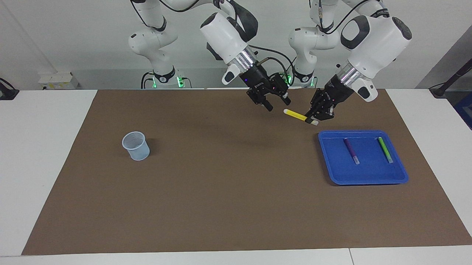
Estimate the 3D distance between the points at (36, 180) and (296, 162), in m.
1.072
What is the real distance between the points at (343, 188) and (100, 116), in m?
1.158
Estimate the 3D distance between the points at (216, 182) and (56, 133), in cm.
79.0
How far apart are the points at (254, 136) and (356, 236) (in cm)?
55.5
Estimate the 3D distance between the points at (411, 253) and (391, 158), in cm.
37.4
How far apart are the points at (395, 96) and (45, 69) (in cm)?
248.6
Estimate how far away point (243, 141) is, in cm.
104.4
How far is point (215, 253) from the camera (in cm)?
77.5
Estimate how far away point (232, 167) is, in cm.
96.8
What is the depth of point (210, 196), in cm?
89.3
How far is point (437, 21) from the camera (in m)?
1.649
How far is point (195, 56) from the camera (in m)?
1.804
